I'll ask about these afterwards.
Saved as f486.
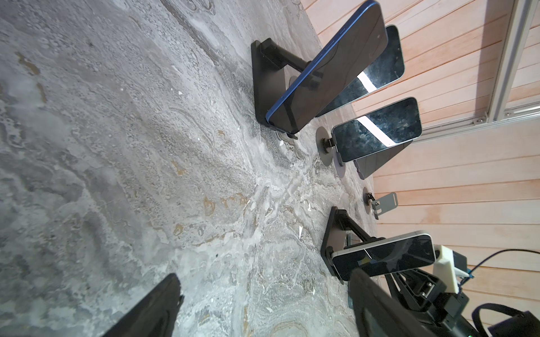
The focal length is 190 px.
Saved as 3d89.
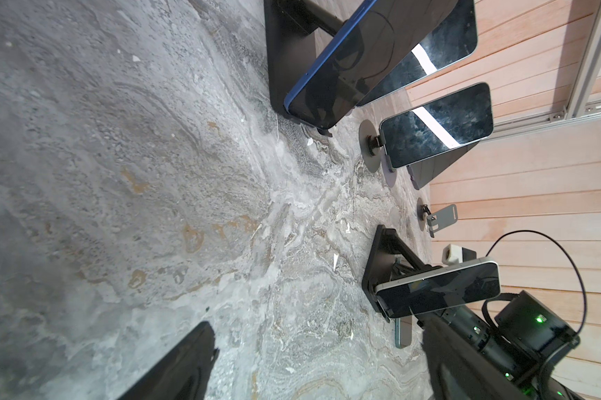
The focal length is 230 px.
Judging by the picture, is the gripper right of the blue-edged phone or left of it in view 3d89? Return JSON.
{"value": "left"}
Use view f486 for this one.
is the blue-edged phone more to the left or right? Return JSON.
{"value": "right"}
